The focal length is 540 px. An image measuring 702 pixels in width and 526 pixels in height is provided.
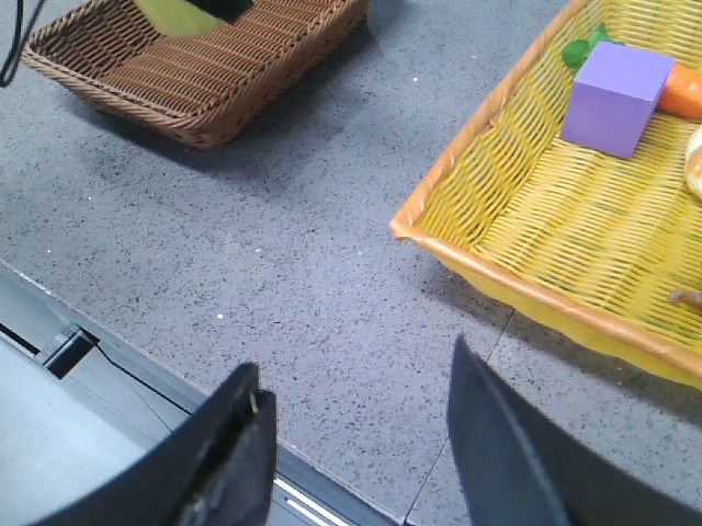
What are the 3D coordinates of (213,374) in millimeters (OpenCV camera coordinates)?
(-88, 82, 357)

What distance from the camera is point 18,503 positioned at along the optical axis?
3.553 feet

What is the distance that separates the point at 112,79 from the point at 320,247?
12.31 inches

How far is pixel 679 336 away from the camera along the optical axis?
34.2 cm

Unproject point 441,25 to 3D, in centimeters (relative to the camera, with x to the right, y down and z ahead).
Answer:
(10.5, -25.1, 60.8)

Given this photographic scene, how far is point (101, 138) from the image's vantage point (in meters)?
0.52

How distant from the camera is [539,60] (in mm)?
453

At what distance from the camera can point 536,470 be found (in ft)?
0.23

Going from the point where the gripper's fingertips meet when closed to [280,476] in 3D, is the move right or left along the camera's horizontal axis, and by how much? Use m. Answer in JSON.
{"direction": "left", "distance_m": 0.049}

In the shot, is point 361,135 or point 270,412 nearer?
point 270,412

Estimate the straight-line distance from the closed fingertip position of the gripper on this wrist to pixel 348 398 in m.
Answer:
0.23

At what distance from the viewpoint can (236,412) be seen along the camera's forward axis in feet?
0.29

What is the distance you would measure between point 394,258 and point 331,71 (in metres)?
0.25

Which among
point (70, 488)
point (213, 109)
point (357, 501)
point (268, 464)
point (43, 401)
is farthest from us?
point (43, 401)

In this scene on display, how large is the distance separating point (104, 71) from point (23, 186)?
15.6 centimetres

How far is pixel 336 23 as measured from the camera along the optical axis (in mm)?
523

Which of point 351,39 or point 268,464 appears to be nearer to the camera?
point 268,464

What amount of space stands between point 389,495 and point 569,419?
117 millimetres

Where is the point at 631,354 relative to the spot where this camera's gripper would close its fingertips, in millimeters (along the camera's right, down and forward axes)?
(150, 24, 177)

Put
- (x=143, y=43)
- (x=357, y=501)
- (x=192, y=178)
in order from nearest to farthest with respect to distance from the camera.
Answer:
(x=357, y=501)
(x=192, y=178)
(x=143, y=43)

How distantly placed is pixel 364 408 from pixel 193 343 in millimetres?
126

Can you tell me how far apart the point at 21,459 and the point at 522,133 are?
1205 mm

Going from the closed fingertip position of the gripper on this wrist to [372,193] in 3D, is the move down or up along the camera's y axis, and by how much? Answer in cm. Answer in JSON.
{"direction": "up", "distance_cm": 8.0}

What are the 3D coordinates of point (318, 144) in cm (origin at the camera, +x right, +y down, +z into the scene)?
(-2.7, -9.7, 49.4)

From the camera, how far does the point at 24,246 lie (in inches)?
17.25

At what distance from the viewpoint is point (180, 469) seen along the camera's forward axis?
7.4 cm
